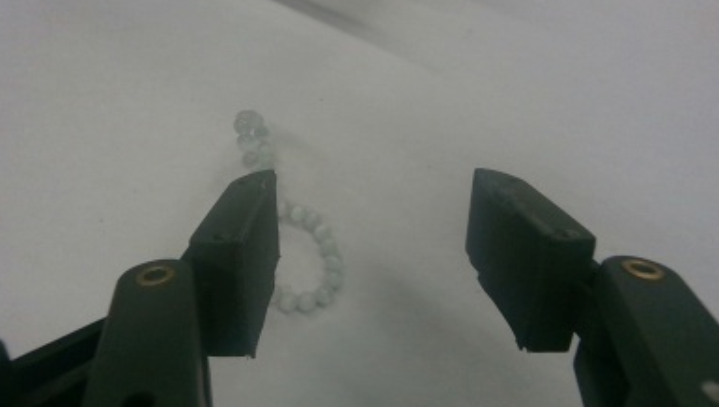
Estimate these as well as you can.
What depth does the camera see the surface at (99, 77) at? A rough figure will do.

It's 0.17 m away.

the depth at the surface at (432, 99)? A rough figure will do.

Estimated at 0.17 m.

Can you estimate how far the surface at (591, 167) is from the surface at (28, 219)? A rough figure will do.

~0.21 m

